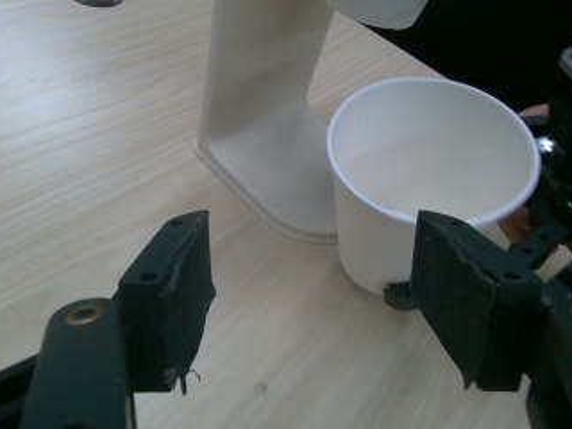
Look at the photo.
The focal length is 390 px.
The distance from the camera to pixel (558, 379) is 6.4 centimeters.
The distance from the camera to pixel (277, 109) comes out to 29.4 centimeters.
In the comparison between pixel (204, 195) and pixel (376, 276), the closer to the camera is pixel (376, 276).
Pixel (277, 109) and pixel (360, 319) sit about 16.3 centimeters from each other.
Of the pair pixel (38, 276) and pixel (292, 243), the one farther out is pixel (292, 243).
